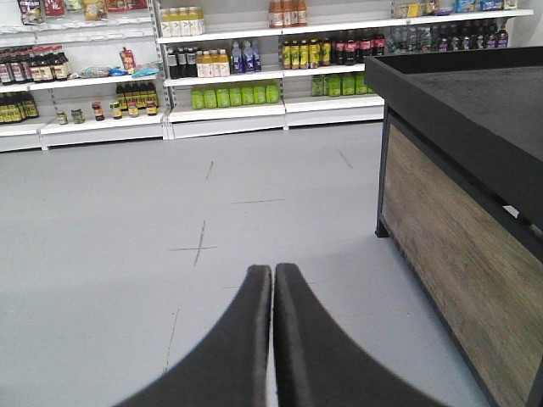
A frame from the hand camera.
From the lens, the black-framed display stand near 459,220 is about 1.08 m away.
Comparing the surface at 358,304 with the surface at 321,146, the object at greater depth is the surface at 321,146.
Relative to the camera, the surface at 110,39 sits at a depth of 3.30 m.
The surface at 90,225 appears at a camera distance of 2.09 m.
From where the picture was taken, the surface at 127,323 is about 1.45 m away.
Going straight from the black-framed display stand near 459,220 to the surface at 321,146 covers 1.85 m.
